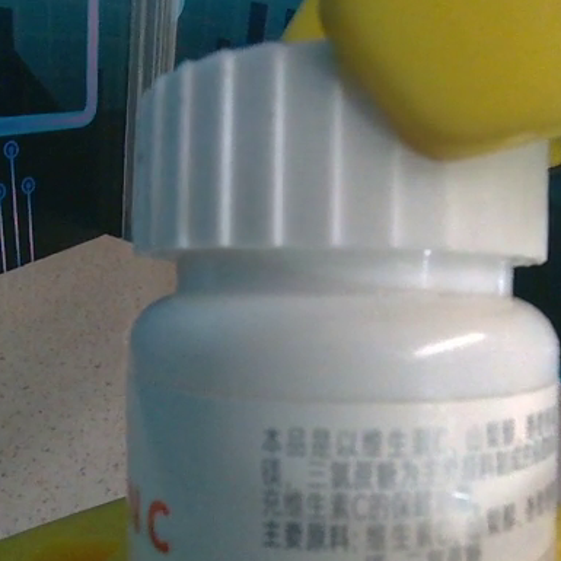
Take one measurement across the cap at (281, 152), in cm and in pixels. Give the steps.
Actual size: about 4.3 cm
Opposite edges: (136, 136), (547, 183)
Size in the image = sqrt((547 - 136)^2 + (183 - 136)^2) = 414 px
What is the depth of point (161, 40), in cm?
65.3
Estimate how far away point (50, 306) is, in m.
0.544
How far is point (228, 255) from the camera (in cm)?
5.2
